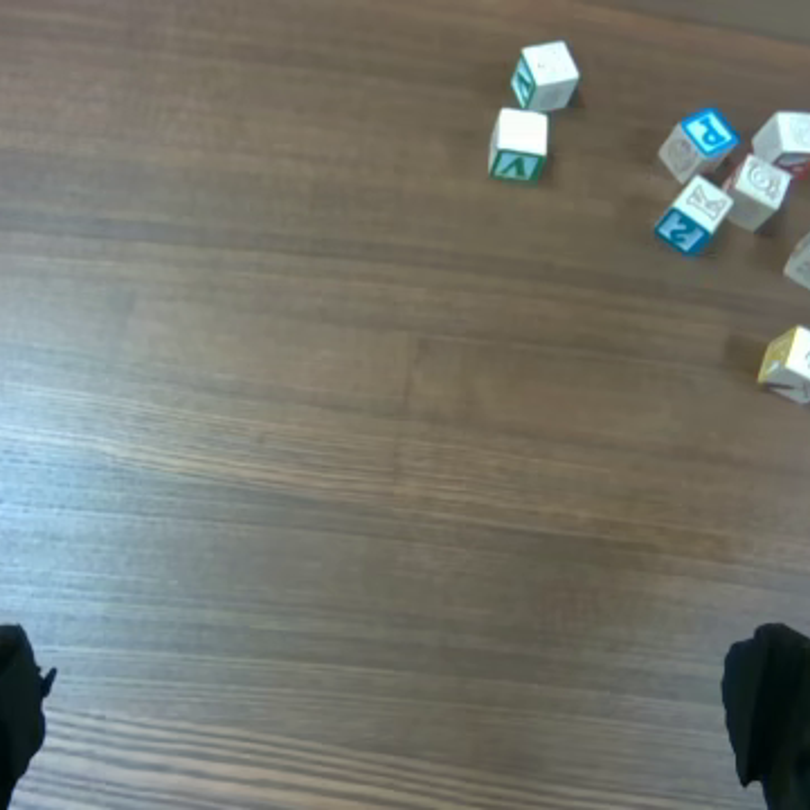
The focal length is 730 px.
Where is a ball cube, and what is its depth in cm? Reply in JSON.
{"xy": [700, 142], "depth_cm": 45.7}
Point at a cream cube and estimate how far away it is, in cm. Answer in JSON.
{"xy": [802, 358], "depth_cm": 41.4}
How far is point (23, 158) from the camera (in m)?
0.440
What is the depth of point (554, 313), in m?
0.441
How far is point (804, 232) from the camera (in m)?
0.479
